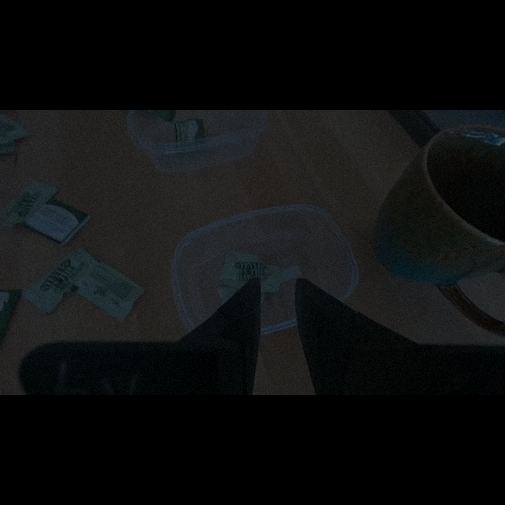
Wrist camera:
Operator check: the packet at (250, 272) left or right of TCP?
Left for the packet at (250, 272).

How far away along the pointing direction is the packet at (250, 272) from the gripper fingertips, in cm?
Estimated 12.2 cm.

